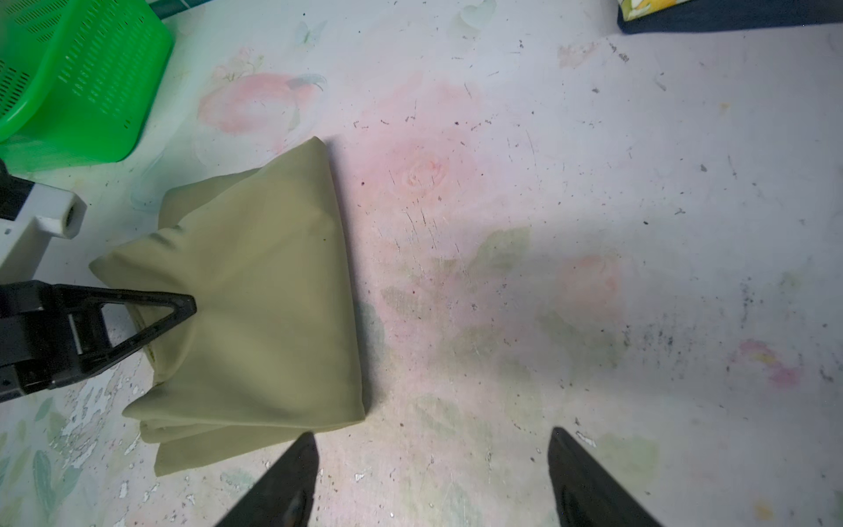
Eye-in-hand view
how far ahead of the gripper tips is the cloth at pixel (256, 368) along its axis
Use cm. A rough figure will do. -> 11 cm
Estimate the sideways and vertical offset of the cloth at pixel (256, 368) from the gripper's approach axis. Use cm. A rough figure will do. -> 13 cm to the left, 8 cm down
